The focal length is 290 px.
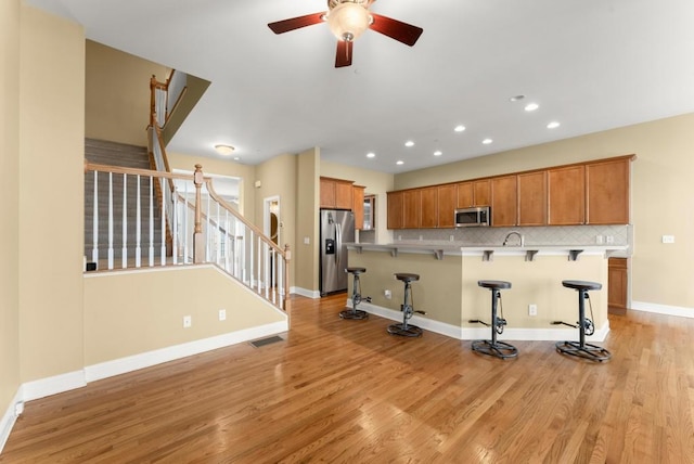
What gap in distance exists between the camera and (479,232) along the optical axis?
20.9ft

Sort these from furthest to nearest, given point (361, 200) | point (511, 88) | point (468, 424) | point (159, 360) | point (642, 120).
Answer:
point (361, 200), point (642, 120), point (511, 88), point (159, 360), point (468, 424)

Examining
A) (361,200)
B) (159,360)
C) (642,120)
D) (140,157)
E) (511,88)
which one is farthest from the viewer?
(361,200)

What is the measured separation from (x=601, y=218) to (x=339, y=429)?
17.4 ft

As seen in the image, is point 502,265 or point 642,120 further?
point 642,120

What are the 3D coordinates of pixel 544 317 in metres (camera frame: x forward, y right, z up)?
(3.39, 2.35, -1.01)

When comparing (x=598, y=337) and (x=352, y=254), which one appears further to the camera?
(x=352, y=254)

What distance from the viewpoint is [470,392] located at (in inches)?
89.5

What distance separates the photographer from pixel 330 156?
628cm

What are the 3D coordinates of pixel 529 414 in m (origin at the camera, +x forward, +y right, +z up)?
(2.00, 1.28, -1.28)

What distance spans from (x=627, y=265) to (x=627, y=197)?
1081 mm

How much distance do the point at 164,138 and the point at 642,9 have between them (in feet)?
21.5

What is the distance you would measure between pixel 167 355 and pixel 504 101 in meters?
4.85

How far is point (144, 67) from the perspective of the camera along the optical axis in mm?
6535

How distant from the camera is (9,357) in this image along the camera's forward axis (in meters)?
1.87

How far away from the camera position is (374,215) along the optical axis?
25.8 feet

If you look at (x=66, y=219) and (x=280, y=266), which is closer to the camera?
(x=66, y=219)

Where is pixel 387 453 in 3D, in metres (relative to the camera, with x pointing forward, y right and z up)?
(1.65, 0.23, -1.28)

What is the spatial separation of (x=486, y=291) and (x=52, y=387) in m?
4.21

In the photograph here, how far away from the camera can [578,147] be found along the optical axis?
5.05 m

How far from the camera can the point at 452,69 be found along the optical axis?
2.93 metres

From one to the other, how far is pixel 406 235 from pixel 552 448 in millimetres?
6242

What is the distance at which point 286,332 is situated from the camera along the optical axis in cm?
365
